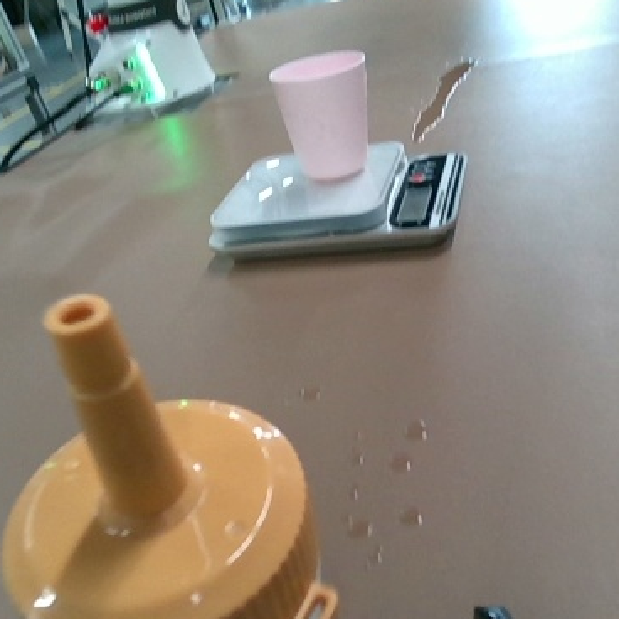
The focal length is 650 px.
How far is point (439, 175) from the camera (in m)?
0.547
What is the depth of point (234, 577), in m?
0.095
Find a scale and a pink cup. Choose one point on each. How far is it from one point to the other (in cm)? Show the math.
Scale: pixel (399, 206), depth ≈ 51.3 cm
Pink cup: pixel (320, 91), depth ≈ 48.4 cm
Offset across the image ≈ 10.0 cm
Depth offset = 51.3 − 48.4 = 2.9 cm
Total distance = √(offset across the image² + depth offset²) = √(10.0² + 2.9²) = 10.4 cm
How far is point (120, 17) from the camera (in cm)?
98.1
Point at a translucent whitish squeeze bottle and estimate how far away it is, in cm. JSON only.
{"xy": [160, 562], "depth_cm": 9.5}
